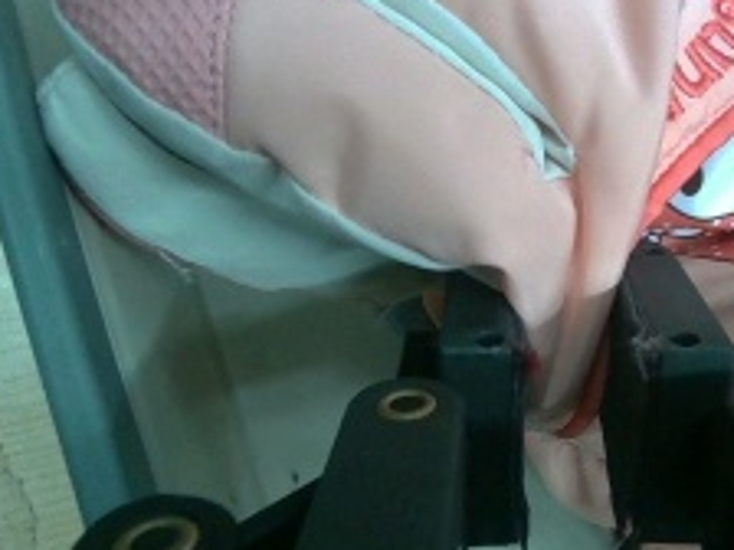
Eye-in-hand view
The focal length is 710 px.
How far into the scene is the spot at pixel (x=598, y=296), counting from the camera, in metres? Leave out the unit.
0.086
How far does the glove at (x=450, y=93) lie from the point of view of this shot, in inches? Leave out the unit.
3.0
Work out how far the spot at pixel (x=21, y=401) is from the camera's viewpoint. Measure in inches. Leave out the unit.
6.1
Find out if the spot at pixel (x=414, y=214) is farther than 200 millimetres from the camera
nope
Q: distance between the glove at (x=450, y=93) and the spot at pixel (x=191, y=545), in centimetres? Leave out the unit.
4.9
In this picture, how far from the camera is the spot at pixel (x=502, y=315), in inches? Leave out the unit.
3.2
